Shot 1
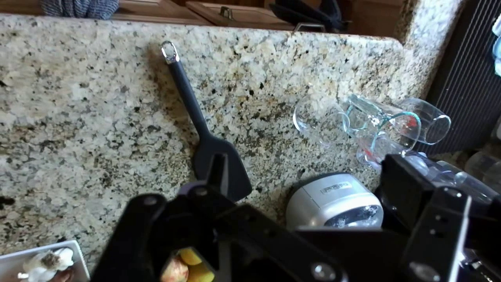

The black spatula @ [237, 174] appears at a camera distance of 58.5 cm.
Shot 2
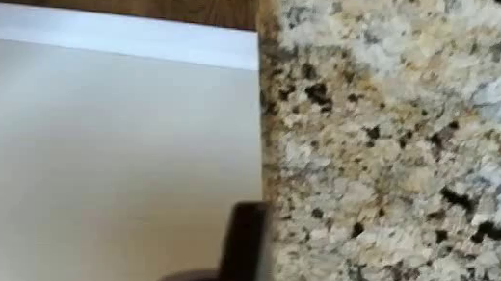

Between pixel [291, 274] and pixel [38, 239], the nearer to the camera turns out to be pixel [291, 274].
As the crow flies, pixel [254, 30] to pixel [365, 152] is 107.0 cm.
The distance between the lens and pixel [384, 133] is 51.4 cm.
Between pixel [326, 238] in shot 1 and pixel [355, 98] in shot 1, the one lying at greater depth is pixel [355, 98] in shot 1.
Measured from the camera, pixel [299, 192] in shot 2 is 57.1 cm away.
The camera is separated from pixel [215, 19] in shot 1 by 73.9 cm.
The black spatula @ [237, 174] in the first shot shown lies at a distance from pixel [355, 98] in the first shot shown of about 27.9 cm.
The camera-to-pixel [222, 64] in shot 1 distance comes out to 48.1 cm.
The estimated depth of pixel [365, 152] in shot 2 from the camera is 52.9 cm.
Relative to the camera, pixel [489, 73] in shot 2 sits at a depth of 46.2 cm.
